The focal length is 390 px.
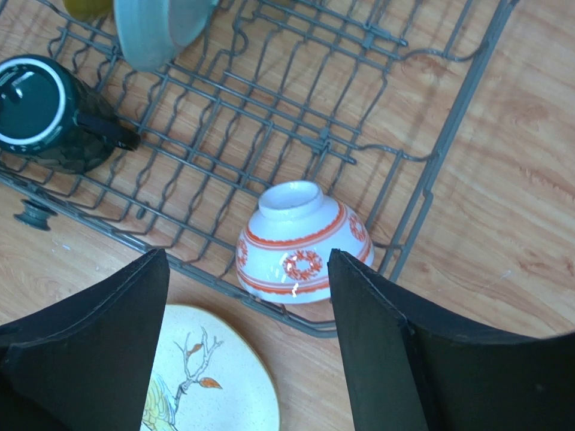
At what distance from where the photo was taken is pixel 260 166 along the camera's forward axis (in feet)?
1.26

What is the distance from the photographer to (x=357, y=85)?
400 millimetres

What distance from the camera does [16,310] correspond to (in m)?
0.36

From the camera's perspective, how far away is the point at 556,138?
41.4 cm

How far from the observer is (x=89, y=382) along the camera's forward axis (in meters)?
0.07

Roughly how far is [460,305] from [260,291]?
0.22m

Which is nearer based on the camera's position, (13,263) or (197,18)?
(197,18)

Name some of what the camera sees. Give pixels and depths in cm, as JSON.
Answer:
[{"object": "bowl", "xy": [293, 240], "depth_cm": 27.8}]

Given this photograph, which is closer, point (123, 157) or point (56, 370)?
point (56, 370)

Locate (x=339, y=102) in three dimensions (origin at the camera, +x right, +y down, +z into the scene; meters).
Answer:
(0.051, -0.113, 0.392)

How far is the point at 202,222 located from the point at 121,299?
0.945ft

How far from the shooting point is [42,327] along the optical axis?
0.07 metres

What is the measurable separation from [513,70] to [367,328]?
0.42 m

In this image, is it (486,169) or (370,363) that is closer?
(370,363)

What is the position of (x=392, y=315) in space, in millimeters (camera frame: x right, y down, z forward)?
(22, 21, 84)

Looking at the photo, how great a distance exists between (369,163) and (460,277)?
14.2cm

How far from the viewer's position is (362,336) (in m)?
0.10

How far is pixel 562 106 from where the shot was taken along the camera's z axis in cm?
41.7
